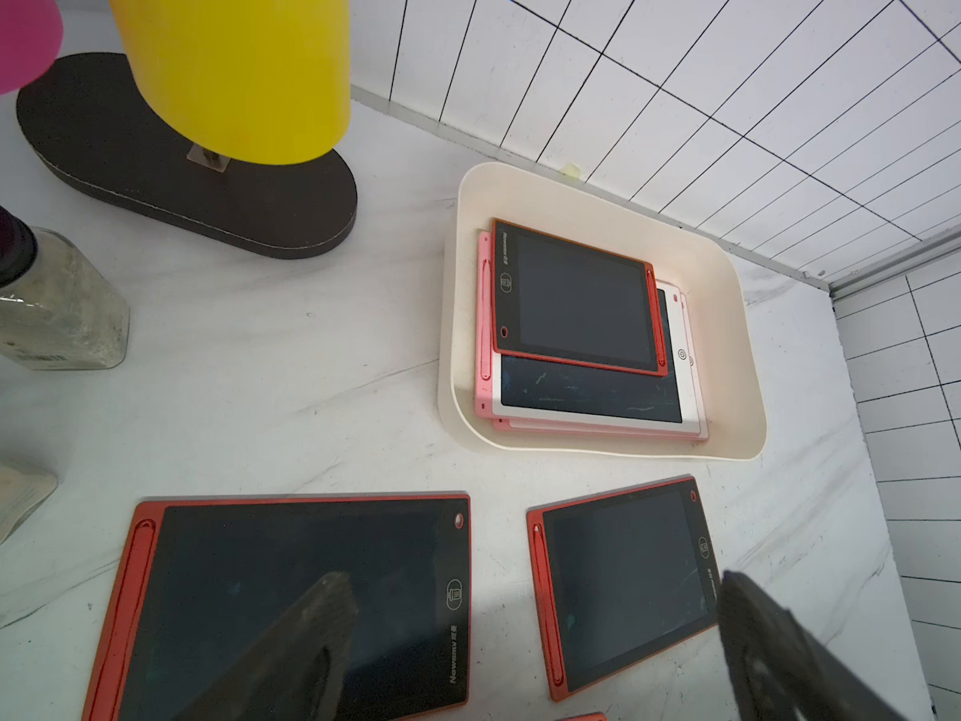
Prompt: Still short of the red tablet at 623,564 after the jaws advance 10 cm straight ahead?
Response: yes

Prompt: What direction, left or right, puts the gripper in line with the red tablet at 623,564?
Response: right

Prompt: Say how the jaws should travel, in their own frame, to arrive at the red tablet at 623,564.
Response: right: 9.9 cm; down: 26.1 cm; forward: 21.1 cm

